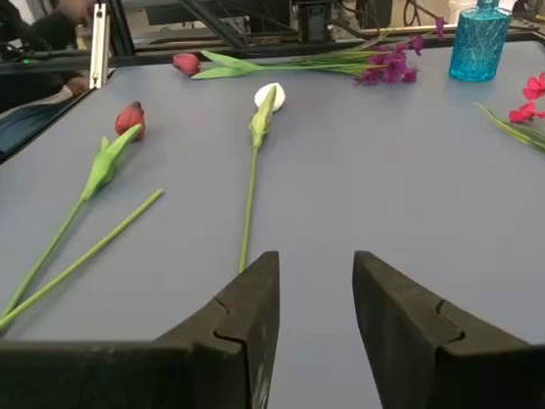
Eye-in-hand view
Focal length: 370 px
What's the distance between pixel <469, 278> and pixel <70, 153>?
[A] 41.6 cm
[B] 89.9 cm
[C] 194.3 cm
A
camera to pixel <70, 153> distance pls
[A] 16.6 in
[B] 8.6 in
A
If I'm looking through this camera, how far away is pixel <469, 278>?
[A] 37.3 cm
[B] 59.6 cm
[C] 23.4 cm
C
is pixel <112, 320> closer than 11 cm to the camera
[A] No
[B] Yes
A
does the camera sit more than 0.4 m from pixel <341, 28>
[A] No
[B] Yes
B
